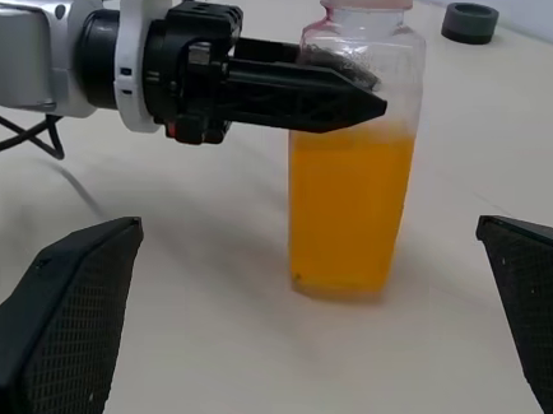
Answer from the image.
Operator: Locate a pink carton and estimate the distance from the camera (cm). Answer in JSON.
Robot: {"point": null, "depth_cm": null}
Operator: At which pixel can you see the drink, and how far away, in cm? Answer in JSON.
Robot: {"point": [351, 205], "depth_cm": 25.0}
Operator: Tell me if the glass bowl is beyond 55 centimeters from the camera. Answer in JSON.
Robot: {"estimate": null}
